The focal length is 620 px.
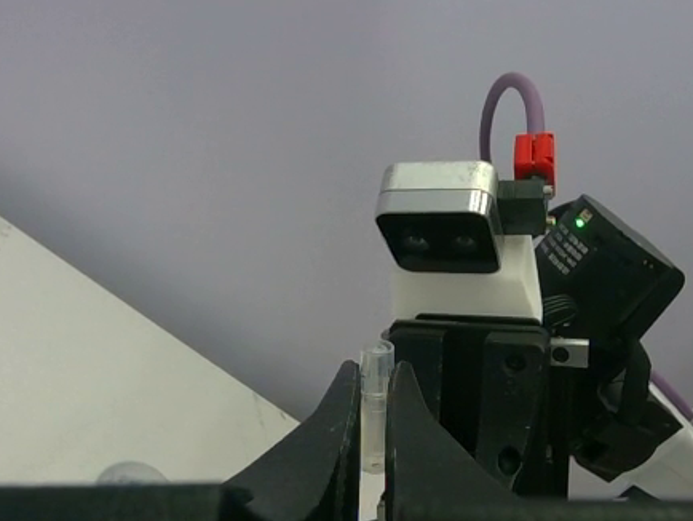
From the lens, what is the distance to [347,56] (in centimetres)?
63.7

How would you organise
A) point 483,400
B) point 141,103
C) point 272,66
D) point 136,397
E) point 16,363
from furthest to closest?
point 141,103 > point 272,66 > point 136,397 > point 16,363 > point 483,400

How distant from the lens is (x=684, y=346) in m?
0.63

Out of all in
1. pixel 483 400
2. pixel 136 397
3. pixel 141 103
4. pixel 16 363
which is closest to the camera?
pixel 483 400

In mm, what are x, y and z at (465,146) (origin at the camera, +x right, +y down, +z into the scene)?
(121, -115, 632)

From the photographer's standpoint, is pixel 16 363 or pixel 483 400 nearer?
pixel 483 400

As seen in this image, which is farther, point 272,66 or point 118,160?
point 118,160

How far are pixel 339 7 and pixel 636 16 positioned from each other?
280 millimetres

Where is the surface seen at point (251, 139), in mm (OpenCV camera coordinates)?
(-99, -127, 684)

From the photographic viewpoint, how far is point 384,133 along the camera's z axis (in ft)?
2.13

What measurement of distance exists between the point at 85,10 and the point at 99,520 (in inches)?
29.66

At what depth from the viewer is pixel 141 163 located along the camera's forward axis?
0.72 m

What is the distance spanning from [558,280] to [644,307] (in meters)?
0.05

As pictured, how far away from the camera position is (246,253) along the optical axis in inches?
28.45

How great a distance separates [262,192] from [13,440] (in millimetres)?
336

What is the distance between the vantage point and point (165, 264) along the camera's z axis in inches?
29.54

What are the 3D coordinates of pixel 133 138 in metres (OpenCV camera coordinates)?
(-0.231, -0.132, 0.715)

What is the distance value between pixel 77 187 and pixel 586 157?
563 mm

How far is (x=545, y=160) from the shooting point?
8.72 inches

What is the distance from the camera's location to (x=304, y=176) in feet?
2.24

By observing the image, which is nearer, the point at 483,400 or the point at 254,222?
the point at 483,400

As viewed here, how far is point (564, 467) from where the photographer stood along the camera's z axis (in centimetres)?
23.5
